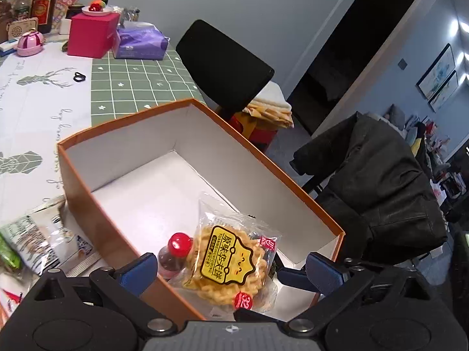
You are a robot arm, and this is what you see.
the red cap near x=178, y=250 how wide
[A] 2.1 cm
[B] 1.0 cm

[A] 2.1 cm

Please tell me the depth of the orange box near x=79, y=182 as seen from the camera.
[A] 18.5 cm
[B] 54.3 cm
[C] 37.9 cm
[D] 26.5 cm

[A] 18.5 cm

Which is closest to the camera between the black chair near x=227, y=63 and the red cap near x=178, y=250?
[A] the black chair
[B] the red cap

[B] the red cap

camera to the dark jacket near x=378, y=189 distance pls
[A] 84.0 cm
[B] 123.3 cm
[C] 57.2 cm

[C] 57.2 cm

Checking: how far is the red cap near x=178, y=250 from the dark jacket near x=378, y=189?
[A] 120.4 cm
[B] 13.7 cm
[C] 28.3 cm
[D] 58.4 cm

[D] 58.4 cm

